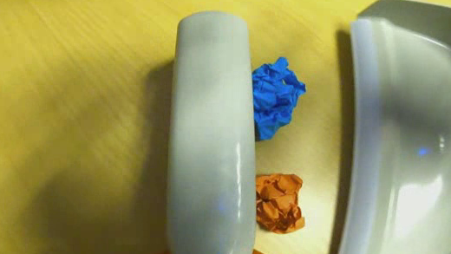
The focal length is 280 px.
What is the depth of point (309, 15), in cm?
20.0
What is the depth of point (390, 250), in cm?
13.3
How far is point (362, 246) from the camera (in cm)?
13.6
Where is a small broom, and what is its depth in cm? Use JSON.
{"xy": [211, 154], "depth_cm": 10.6}
